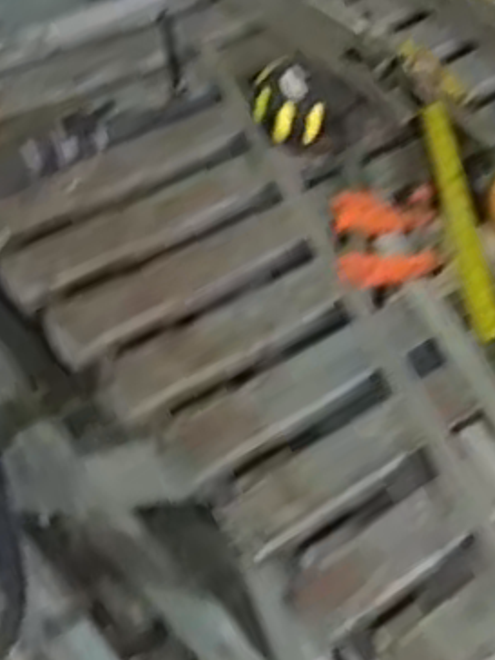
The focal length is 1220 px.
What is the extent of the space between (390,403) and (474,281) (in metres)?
0.127

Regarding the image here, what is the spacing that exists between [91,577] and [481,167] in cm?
96.6

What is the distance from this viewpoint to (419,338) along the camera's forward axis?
1.003m

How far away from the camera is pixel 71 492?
5.886ft

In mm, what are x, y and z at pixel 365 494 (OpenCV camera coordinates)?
(86, 119, 909)

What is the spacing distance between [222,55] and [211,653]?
0.758 metres

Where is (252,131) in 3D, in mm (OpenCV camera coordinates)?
(5, -192, 1169)

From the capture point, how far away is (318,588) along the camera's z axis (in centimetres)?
85.3

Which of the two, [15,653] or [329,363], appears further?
[15,653]

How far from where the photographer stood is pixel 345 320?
1011mm

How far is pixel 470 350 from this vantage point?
3.230ft

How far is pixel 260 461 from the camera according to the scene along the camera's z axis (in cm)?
94.2

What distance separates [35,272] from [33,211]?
0.245 ft

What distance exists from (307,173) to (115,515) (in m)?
0.713

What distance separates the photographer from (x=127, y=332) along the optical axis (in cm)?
101.3

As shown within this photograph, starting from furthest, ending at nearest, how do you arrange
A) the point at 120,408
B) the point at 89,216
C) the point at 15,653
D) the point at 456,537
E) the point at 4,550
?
the point at 15,653 → the point at 4,550 → the point at 89,216 → the point at 120,408 → the point at 456,537

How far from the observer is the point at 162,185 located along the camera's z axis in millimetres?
1132

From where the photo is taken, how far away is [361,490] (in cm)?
91.3

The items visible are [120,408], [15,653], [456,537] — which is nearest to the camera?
[456,537]

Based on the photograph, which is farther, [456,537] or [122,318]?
[122,318]

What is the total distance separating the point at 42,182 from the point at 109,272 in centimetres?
12.6

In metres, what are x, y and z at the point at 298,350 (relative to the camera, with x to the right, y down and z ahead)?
(0.042, 0.016, 1.010)

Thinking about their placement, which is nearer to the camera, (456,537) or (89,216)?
(456,537)
